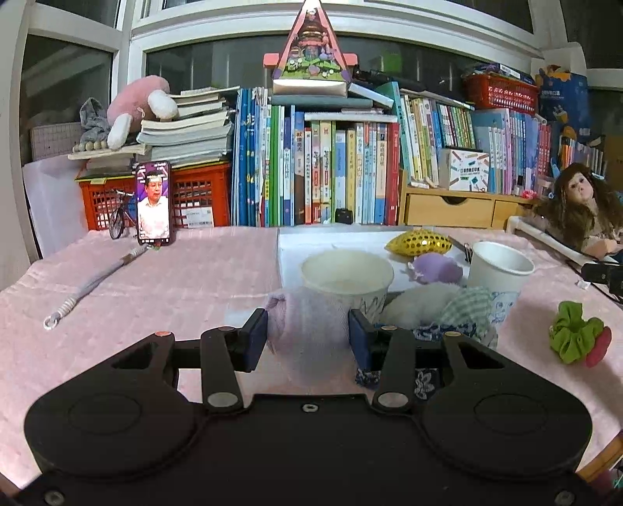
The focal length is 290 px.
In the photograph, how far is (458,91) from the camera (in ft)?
2.432

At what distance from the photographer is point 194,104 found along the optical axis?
52.1 centimetres

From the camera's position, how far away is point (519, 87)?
54.1 centimetres

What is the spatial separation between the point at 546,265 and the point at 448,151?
1.090ft

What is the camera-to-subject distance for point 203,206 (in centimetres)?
56.3

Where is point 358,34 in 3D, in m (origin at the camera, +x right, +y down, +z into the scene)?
(0.133, -0.579, 0.637)

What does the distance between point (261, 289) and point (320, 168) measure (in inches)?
13.45

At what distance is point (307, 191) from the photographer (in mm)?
622

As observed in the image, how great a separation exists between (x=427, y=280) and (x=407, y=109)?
43.9 cm

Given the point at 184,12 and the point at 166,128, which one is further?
the point at 184,12

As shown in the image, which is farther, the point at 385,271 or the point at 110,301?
the point at 110,301

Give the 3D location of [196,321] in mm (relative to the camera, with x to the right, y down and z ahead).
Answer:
(-124, 84, 296)

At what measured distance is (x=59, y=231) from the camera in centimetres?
45.7

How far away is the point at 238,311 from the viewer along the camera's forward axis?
31.8 centimetres

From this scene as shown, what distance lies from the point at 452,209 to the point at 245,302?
50.4 centimetres

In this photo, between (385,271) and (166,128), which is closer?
(385,271)

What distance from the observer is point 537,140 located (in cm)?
58.3

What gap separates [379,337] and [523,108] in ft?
2.718

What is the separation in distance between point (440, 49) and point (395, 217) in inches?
23.19

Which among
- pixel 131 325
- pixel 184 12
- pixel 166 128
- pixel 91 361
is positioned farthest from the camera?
pixel 184 12

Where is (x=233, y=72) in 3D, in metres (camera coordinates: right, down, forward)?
(-0.232, -0.523, 0.748)

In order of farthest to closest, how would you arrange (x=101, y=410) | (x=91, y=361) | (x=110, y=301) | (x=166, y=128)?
(x=166, y=128) → (x=110, y=301) → (x=91, y=361) → (x=101, y=410)

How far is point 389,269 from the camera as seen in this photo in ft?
0.745
